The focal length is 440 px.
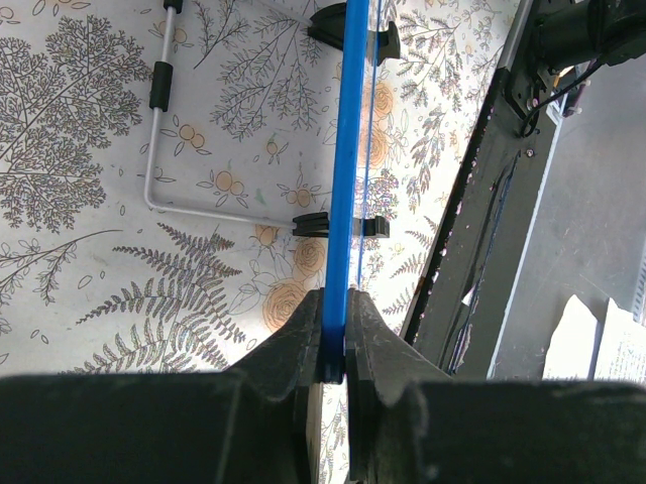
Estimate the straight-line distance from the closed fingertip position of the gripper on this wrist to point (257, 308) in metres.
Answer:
0.159

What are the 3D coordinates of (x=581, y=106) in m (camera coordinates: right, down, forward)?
(0.348, -0.183, 0.563)

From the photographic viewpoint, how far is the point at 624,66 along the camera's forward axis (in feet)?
2.109

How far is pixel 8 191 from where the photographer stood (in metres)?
0.222

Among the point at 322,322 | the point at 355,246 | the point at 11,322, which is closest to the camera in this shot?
the point at 322,322

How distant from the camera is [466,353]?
1.390 ft

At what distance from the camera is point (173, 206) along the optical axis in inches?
10.40

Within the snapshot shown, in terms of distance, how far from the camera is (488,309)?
444 millimetres

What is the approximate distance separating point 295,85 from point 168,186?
118mm

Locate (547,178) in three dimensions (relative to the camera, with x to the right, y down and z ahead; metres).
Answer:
(0.273, -0.077, 0.512)

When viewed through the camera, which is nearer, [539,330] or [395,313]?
[395,313]

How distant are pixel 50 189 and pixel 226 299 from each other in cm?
11.6

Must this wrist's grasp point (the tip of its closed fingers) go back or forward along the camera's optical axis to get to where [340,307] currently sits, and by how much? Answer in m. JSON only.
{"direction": "back", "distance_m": 0.037}

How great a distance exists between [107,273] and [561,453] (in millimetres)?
256

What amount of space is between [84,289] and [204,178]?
93 mm

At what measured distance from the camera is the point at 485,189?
442mm

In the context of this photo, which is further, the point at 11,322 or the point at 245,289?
the point at 245,289

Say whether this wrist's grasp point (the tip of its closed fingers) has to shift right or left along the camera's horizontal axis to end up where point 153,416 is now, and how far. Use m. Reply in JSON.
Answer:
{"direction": "left", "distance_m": 0.018}

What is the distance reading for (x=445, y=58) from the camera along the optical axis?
0.408m

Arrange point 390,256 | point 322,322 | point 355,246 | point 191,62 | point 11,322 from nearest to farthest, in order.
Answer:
point 322,322 → point 11,322 → point 191,62 → point 355,246 → point 390,256

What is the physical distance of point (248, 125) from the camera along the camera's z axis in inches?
11.55

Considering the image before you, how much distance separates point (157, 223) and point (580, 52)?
0.461m

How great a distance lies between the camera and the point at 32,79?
0.745 ft

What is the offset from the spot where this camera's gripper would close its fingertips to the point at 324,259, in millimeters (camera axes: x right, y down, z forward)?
(-4, -7, 180)

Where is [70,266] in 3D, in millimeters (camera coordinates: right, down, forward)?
(-134, 13, 236)

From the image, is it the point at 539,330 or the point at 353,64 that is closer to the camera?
the point at 353,64

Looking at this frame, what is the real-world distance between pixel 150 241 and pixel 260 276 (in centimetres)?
7.5
